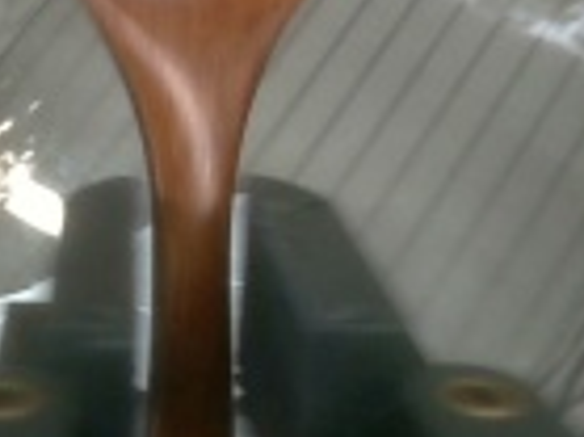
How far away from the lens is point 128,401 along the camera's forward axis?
7.0cm

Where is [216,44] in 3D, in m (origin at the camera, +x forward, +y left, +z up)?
(0.082, 0.007, 0.016)

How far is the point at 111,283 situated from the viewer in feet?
0.252

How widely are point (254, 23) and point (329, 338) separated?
0.097ft

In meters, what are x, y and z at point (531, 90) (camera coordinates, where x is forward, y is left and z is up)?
(0.239, -0.057, 0.032)

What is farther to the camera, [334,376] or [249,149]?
[249,149]

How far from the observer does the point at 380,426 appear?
73 millimetres

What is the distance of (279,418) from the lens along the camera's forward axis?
0.078 meters

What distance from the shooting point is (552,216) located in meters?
0.229

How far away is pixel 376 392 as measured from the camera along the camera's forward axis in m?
0.073

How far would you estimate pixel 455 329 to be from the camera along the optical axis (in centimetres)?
21.8

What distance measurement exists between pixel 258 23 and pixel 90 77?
15.2 cm

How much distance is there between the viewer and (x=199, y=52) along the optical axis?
0.082m

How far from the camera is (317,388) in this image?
0.072 m

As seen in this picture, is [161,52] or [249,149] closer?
[161,52]

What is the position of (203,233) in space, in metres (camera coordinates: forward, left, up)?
(0.087, 0.009, -0.001)

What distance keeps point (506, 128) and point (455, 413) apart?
175 mm

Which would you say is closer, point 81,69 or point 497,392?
point 497,392

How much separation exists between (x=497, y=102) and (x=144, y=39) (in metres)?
0.167

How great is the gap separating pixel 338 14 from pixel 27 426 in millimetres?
189

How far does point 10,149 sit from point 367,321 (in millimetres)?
164
